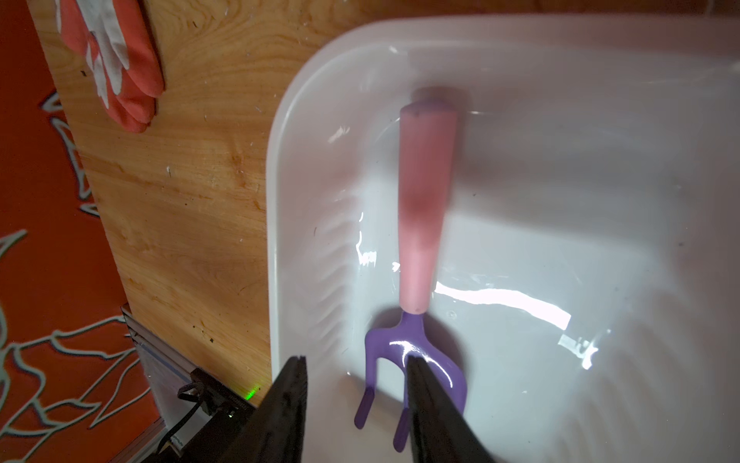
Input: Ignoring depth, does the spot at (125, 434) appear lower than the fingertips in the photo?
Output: yes
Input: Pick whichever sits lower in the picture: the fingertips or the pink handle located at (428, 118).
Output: the fingertips
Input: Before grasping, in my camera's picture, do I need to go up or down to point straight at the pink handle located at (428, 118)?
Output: up
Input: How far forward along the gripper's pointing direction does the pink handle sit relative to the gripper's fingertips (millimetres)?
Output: 54 millimeters
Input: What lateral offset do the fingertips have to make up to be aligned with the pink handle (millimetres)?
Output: 26 millimeters to the right
